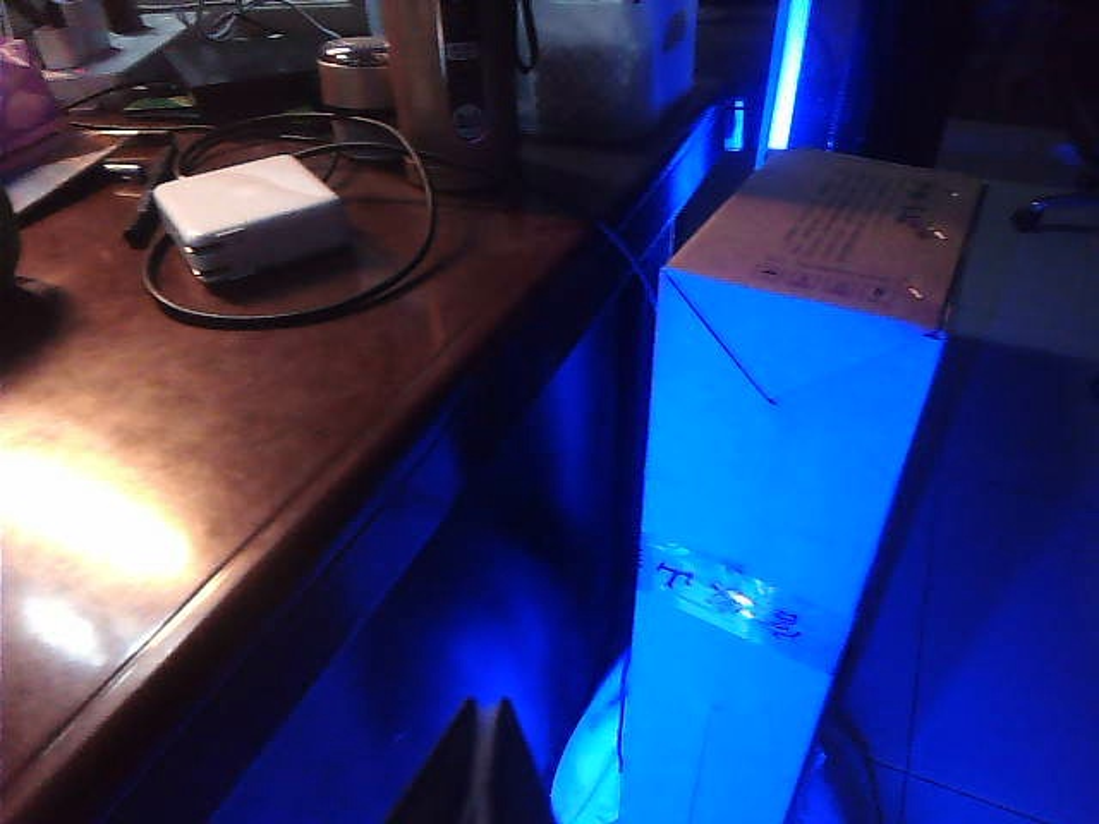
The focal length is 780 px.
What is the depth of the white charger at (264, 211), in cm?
37.8
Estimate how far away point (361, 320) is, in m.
0.36
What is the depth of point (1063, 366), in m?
1.63
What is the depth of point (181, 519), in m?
0.26
